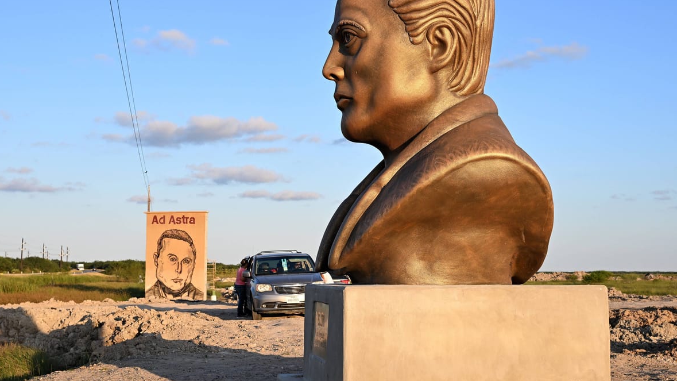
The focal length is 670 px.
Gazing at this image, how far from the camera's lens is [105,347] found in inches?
433

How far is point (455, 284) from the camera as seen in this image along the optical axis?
179 inches

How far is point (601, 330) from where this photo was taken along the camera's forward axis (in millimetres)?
4416

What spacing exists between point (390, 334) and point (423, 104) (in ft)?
5.44

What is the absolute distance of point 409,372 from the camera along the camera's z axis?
4.19 meters

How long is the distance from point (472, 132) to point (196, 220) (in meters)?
19.6

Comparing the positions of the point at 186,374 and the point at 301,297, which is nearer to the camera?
the point at 186,374

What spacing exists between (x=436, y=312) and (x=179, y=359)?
565 centimetres

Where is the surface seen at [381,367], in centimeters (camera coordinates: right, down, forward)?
(27, 110, 416)

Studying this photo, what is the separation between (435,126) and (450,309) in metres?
1.27

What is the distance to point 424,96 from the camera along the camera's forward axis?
4768mm

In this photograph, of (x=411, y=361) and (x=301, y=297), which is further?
(x=301, y=297)

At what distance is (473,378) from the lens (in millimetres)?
4242

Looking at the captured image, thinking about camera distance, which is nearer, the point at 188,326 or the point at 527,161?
the point at 527,161

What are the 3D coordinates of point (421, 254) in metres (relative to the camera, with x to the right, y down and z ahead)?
(0.56, 0.43, 4.53)

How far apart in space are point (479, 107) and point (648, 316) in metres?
9.60

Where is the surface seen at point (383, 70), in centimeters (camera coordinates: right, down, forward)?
(32, -85, 474)

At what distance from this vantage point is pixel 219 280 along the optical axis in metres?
53.3

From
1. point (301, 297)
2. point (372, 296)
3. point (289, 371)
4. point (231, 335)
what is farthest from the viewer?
point (301, 297)

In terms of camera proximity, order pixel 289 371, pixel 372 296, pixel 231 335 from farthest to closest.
pixel 231 335 → pixel 289 371 → pixel 372 296

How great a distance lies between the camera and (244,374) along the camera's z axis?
7475 mm

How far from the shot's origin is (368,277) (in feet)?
15.7

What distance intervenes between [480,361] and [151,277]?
20.4 m
